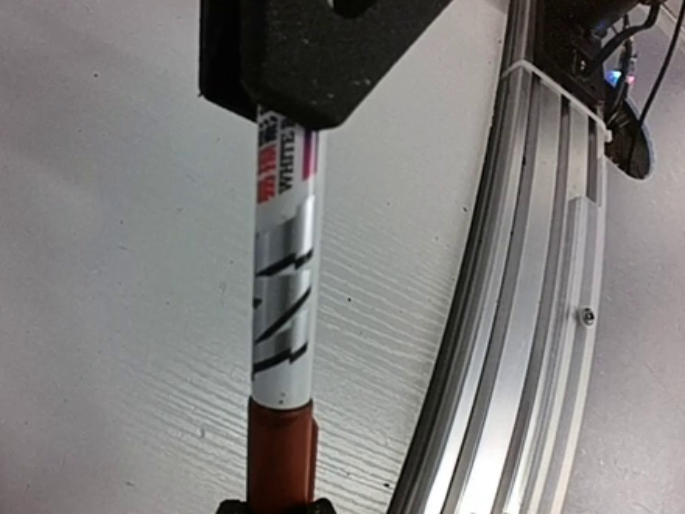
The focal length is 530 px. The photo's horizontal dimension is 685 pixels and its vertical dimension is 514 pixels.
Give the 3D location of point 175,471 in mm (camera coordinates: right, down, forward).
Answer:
(-64, 84, 189)

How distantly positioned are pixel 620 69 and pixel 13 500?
0.51 meters

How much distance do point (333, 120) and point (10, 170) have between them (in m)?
0.19

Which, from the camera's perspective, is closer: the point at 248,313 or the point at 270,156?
the point at 270,156

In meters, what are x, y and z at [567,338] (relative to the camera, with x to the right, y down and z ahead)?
(0.130, 0.047, 0.285)

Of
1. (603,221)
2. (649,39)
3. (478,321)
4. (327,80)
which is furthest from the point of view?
(649,39)

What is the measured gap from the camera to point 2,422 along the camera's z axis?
164 millimetres

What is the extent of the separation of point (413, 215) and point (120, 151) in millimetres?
150

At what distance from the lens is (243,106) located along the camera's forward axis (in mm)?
82

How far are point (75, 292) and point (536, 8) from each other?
400 mm

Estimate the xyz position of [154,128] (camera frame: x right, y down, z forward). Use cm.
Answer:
(-8.6, -5.9, 22.8)

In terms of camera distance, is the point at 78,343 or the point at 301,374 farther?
the point at 78,343

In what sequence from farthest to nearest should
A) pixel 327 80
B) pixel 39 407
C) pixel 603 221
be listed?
pixel 603 221 > pixel 39 407 > pixel 327 80

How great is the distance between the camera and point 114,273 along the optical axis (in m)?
0.20

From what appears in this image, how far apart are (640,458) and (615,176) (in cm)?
20.3

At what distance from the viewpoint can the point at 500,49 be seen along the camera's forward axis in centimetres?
36.7

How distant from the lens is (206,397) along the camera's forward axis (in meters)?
0.20

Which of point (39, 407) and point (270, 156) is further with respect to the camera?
point (39, 407)

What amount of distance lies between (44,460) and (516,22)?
43.1 cm

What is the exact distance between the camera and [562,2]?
390 mm

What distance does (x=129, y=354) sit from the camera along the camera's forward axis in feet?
0.64

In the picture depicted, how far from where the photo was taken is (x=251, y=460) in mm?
87

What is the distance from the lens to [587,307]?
0.30m
